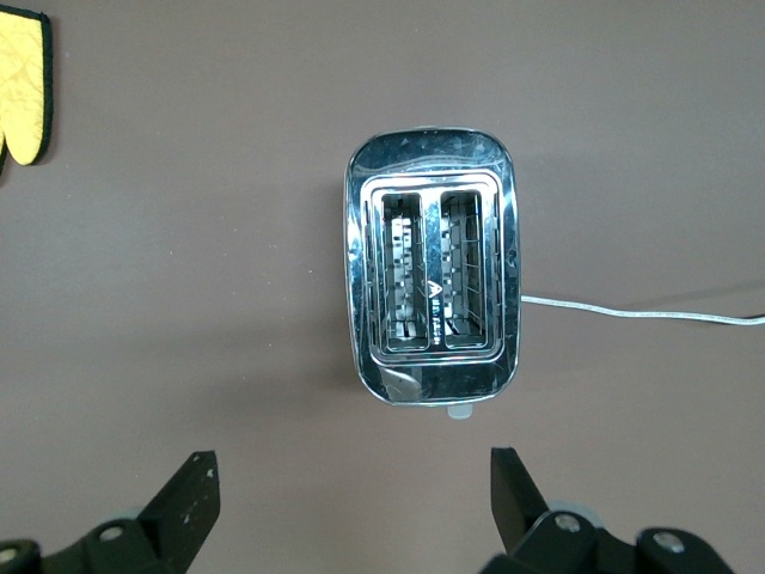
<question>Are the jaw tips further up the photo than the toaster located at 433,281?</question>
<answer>No.</answer>
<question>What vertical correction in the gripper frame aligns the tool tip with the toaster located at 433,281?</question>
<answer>Up 0.037 m.</answer>
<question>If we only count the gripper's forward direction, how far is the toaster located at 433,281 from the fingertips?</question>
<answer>~0.253 m.</answer>
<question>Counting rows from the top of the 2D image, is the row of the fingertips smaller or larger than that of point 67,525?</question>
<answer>Smaller.</answer>
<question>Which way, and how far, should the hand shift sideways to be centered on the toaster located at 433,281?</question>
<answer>Right 0.056 m.</answer>
